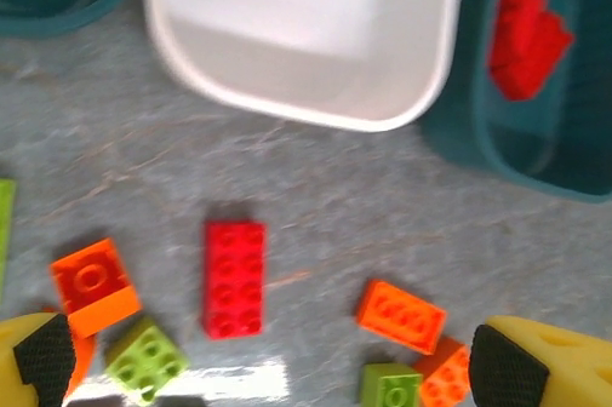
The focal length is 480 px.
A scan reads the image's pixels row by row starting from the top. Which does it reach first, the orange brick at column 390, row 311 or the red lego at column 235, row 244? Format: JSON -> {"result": "the red lego"}
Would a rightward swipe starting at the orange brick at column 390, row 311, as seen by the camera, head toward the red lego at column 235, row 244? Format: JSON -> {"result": "no"}
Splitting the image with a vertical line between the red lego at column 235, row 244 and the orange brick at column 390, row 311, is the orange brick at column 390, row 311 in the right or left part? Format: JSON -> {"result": "right"}
